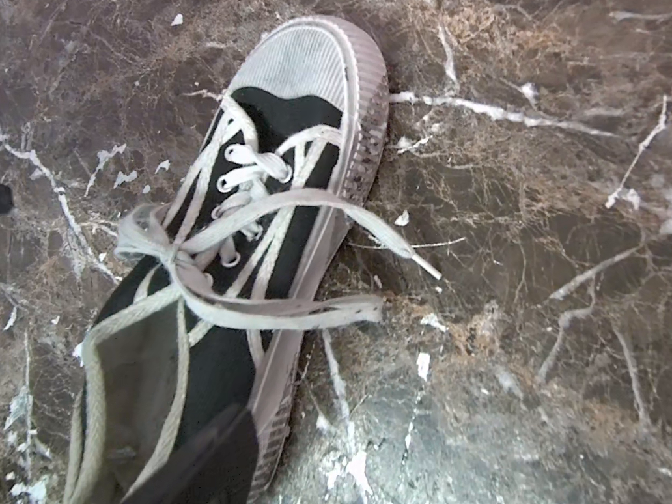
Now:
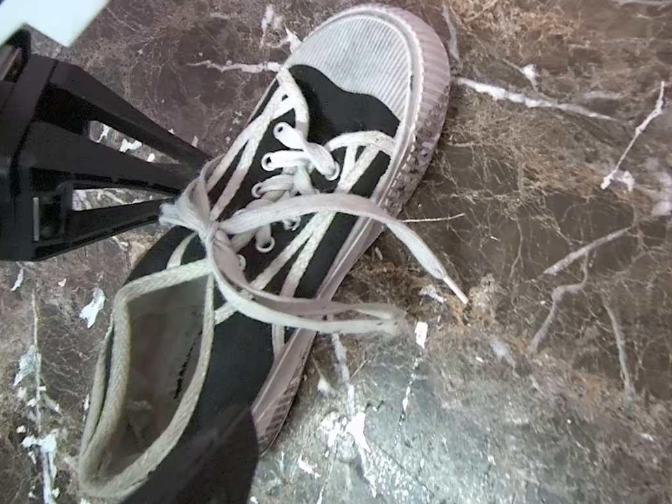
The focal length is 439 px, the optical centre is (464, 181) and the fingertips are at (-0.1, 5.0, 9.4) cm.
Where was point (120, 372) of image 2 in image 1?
[96, 419]
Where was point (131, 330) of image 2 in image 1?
[105, 376]
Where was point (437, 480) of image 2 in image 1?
out of view
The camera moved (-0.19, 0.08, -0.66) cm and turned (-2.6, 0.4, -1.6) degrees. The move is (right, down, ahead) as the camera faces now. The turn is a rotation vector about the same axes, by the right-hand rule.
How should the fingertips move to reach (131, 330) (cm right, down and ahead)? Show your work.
Match in image 1: (105, 376)
Lens distortion: small, but non-square pixels can throw off triangulation
Estimated depth ≈ 19.3 cm
Right of the camera ≈ -14.7 cm
Down from the camera ≈ 6.1 cm
From the fingertips = (right, down, depth) − fingertips = (-14.7, 6.1, 19.3) − (-0.1, 5.0, 9.4) = (-14.6, 1.1, 9.9) cm
Is that point where the fingertips would close? no
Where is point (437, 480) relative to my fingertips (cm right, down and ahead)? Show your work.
Match in image 1: out of view, so can't triangulate
Estimated depth ≈ 20.9 cm
Right of the camera ≈ -1.3 cm
Down from the camera ≈ 13.3 cm
From the fingertips = (right, down, depth) − fingertips = (-1.3, 13.3, 20.9) − (-0.1, 5.0, 9.4) = (-1.2, 8.3, 11.5) cm
Is that point where the fingertips would close? no
